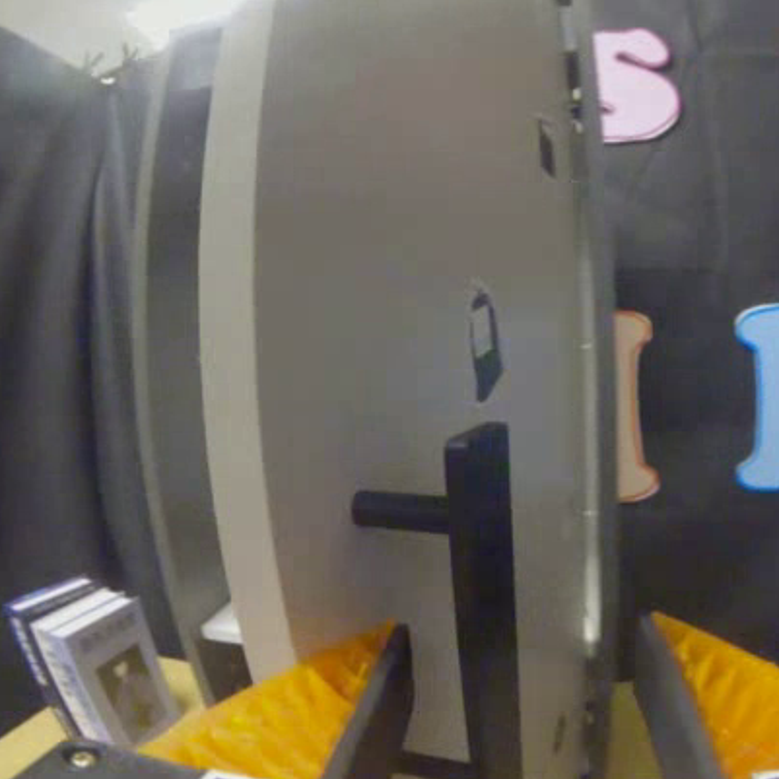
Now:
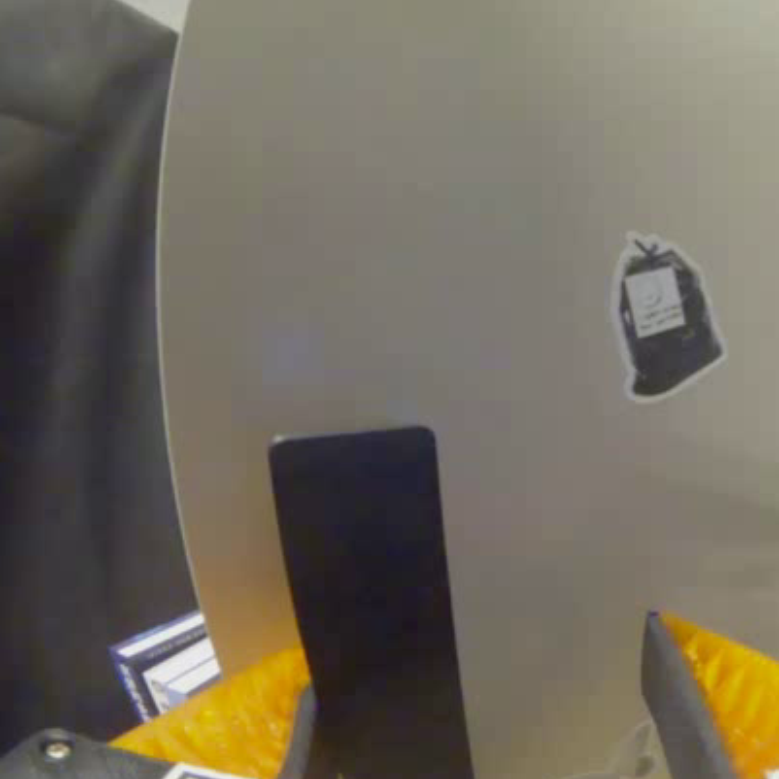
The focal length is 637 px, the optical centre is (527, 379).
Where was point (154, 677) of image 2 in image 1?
[40, 626]
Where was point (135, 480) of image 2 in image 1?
[24, 472]
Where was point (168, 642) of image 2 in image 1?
[51, 600]
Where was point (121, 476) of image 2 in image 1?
[12, 468]
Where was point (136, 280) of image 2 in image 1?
[27, 295]
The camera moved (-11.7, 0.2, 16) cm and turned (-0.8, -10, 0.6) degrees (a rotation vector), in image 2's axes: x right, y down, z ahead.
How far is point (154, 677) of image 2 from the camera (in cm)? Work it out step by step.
Match in image 1: (40, 626)
Lens distortion: too large to triangulate
Estimated depth ≈ 46.1 cm
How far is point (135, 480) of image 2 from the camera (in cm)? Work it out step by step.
Match in image 1: (24, 472)
Lens distortion: too large to triangulate
Estimated depth ≈ 86.9 cm
